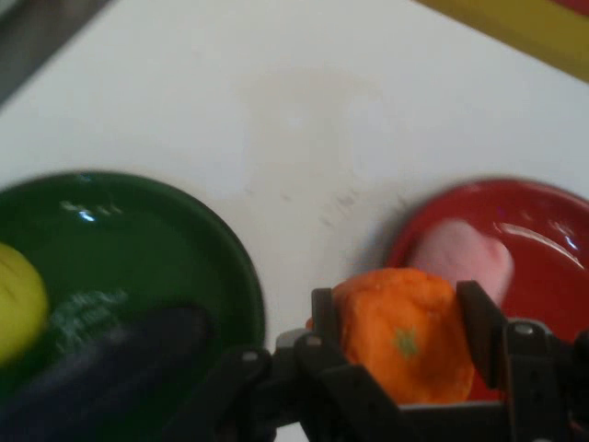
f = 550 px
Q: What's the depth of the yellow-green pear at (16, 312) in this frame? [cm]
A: The yellow-green pear at (16, 312) has a depth from the camera of 30.6 centimeters.
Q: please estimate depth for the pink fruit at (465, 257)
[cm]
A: The pink fruit at (465, 257) lies at roughly 36.1 centimeters from the camera.
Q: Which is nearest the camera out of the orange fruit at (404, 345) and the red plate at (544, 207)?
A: In this photo, of the orange fruit at (404, 345) and the red plate at (544, 207), the one closer to the camera is the orange fruit.
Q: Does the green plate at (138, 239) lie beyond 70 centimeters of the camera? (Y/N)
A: N
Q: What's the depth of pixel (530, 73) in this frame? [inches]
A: Pixel (530, 73) has a depth from the camera of 21.7 inches.
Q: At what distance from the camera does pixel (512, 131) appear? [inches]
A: The depth of pixel (512, 131) is 20.1 inches.
